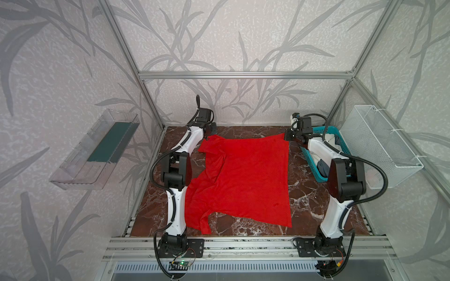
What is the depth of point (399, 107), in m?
0.728
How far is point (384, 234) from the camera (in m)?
0.798
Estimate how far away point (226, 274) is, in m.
0.701
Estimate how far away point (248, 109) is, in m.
1.187
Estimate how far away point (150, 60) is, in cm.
92.2
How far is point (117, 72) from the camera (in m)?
0.832
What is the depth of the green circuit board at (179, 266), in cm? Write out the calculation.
Actual size ≈ 8.8 cm
Opposite edges: (168, 266), (190, 266)
Size in the image = 190 - 168 = 22 px
Focal length ≈ 170 px
Depth = focal length × actual size / size in the image = 170 × 8.8 / 22 = 68.0 cm
